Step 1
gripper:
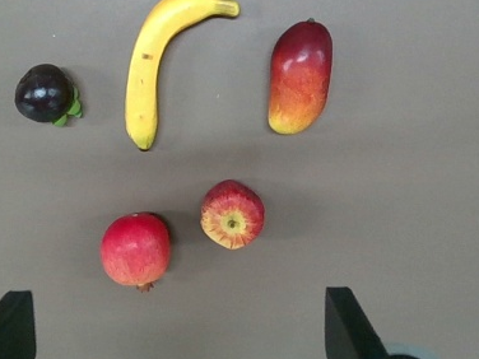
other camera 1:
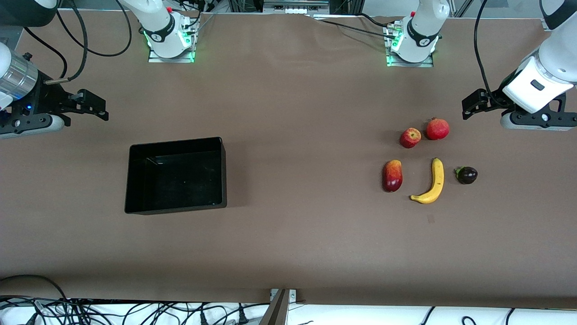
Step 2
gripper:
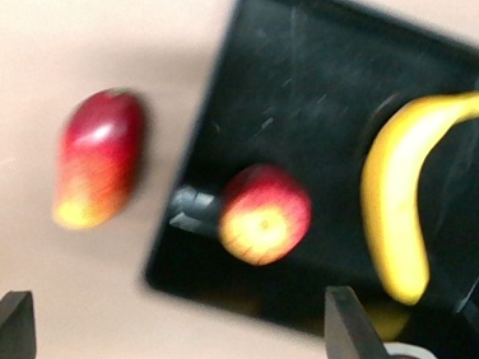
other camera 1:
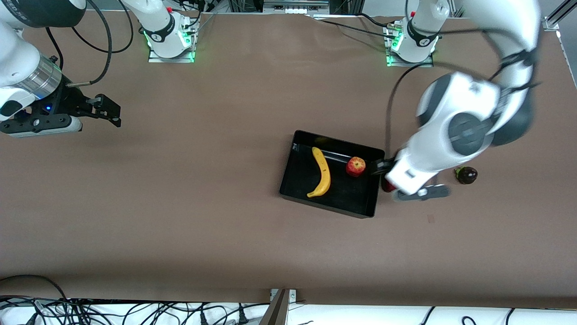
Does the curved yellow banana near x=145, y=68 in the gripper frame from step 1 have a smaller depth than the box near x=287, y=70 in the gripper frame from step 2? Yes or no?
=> no
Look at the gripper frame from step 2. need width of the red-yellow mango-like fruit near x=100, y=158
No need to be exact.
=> 6 cm
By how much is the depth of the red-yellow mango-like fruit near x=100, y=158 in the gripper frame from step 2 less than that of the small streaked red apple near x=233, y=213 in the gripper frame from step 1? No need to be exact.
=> 15 cm
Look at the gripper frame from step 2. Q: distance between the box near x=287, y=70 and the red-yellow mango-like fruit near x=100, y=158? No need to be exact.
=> 17 cm
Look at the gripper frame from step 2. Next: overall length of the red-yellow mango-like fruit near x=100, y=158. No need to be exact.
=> 11 cm
